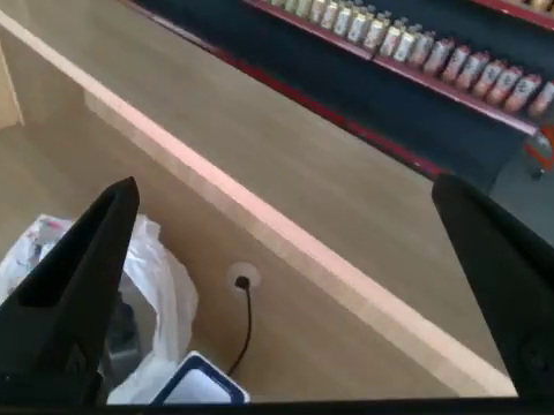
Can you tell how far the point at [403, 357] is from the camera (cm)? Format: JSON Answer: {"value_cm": 61.9}
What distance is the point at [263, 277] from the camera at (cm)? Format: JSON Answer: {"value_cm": 66.3}
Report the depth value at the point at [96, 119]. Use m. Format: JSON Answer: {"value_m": 0.837}
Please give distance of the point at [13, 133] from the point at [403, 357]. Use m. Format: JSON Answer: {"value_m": 0.859}
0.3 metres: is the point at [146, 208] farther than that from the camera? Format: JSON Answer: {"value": true}
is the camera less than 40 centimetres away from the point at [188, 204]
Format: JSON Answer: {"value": false}
